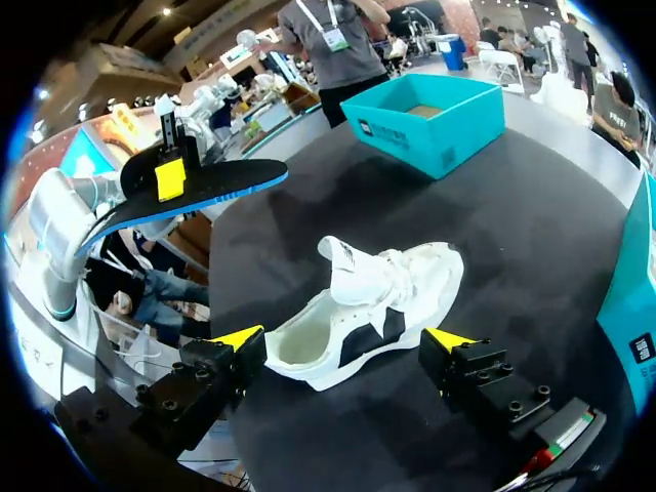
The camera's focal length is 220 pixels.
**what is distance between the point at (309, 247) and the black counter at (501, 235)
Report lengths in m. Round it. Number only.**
0.38

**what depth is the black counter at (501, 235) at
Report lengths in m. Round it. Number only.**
0.28

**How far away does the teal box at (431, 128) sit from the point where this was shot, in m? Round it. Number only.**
0.31

